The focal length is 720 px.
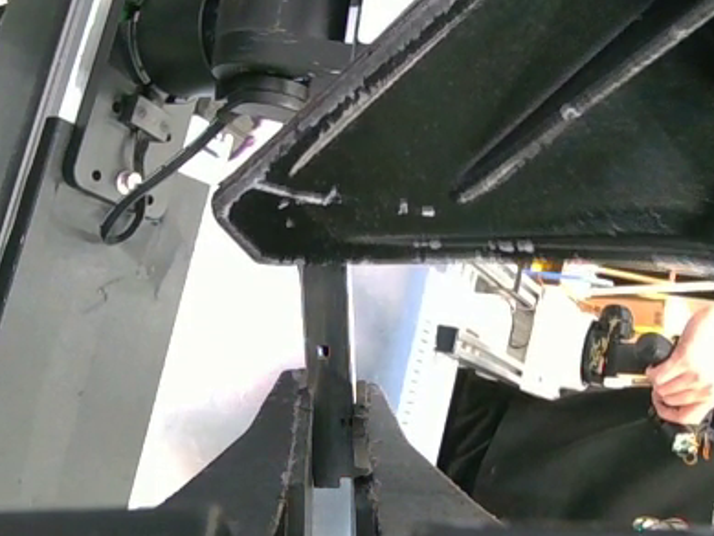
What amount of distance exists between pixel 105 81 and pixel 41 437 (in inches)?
7.84

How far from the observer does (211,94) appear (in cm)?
40.4

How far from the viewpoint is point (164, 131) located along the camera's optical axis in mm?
427

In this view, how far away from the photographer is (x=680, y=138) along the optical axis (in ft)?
0.361

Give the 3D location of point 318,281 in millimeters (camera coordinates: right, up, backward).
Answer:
(-6, -2, -119)

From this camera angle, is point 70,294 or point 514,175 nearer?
point 514,175

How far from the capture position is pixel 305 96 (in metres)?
0.339

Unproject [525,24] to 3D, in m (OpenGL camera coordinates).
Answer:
(0.024, 0.034, -0.101)

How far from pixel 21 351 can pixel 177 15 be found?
196 millimetres

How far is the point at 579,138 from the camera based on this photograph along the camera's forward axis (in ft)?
0.355

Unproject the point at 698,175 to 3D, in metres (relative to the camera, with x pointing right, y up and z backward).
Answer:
(0.053, 0.014, -0.113)

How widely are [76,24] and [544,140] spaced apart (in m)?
0.350

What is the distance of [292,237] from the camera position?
0.108 meters

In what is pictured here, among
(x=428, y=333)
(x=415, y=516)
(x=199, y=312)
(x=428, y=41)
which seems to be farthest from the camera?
(x=428, y=333)

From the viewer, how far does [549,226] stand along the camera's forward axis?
0.371 feet

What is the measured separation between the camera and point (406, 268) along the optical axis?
73.8 cm

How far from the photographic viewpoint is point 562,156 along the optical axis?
109 millimetres

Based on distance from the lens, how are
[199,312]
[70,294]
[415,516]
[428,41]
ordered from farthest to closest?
[199,312], [70,294], [428,41], [415,516]

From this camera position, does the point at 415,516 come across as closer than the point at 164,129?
Yes

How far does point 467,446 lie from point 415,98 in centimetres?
112.7

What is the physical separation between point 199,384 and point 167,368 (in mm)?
34

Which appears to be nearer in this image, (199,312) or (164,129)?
(164,129)

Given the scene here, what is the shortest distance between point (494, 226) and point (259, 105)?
0.806 ft
